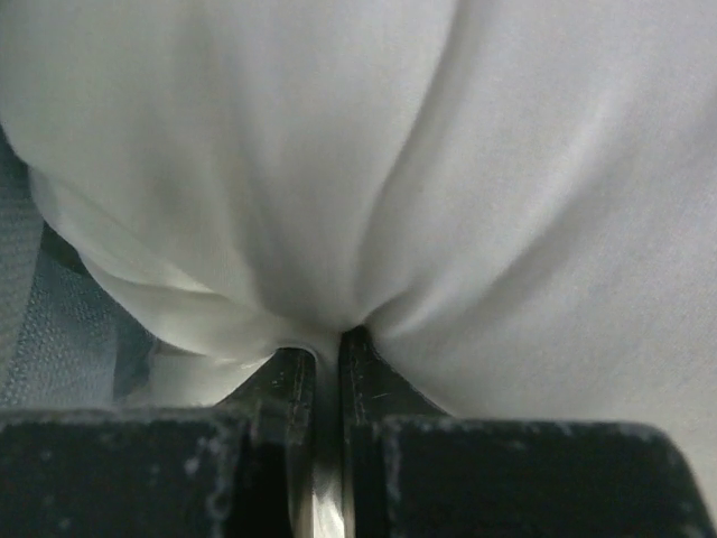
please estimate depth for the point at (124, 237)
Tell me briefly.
Looks like 5.4 in.
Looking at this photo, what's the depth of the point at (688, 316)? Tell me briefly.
5.1 in from the camera.
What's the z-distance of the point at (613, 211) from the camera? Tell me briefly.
4.8 in or so.
